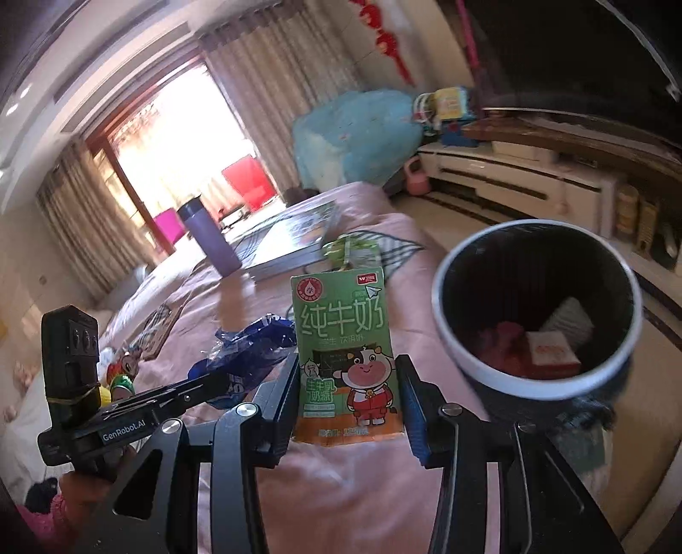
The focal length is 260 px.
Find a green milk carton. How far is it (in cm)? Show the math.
Pixel: (343, 354)
Edge pixels: (298, 361), (392, 351)
Span in pixels = sqrt((392 - 298)^2 + (361 - 351)^2) = 95 px
True span: about 4.0 cm
Depth = focal length * true span / span in pixels = 260 * 4.0 / 95 = 10.9 cm
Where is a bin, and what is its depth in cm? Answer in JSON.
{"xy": [443, 333], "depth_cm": 18.2}
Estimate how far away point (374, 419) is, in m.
0.096
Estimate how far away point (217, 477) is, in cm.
4.6
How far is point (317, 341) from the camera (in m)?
0.109
